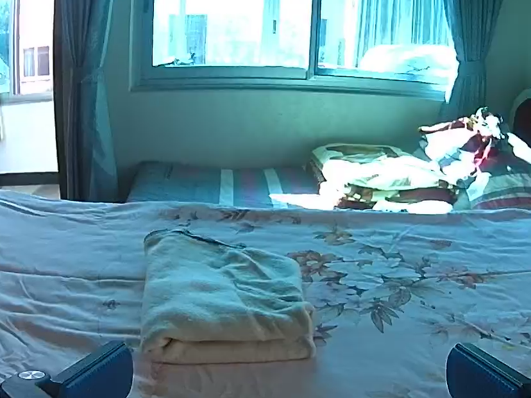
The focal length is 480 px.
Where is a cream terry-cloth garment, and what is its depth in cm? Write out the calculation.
Pixel: (218, 302)
Endpoints: (143, 296), (303, 296)
Size in pixels = 303 - 143 = 160 px
True size: about 19.8 cm
Distance = focal length * true size / size in pixels = 480 * 19.8 / 160 = 59.4 cm
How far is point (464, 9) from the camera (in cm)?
218.4
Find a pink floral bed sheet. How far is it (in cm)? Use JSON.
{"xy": [8, 284], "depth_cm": 62.3}
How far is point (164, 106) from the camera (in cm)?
223.6
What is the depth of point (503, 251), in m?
0.86
